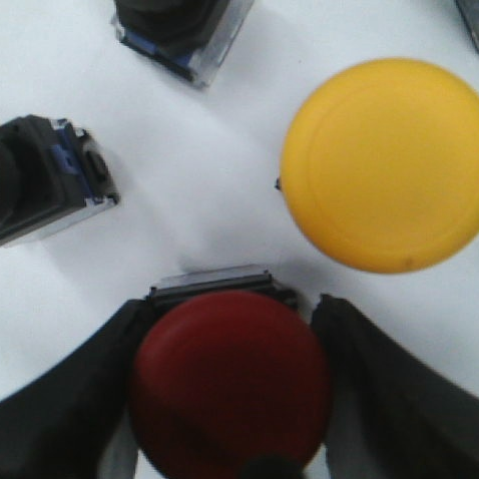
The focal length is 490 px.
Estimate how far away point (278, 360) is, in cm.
9.3
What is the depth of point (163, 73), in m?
0.166
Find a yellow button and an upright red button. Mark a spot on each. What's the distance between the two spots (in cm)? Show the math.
Yellow button: at (392, 165), depth ≈ 8.5 cm
Upright red button: at (227, 387), depth ≈ 9.2 cm
Offset in the image plane ≈ 5.0 cm
Depth offset = 9.2 − 8.5 = 0.7 cm
Total distance = √(offset in the image plane² + depth offset²) = √(5.0² + 0.7²) = 5.0 cm
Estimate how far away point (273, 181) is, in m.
0.163
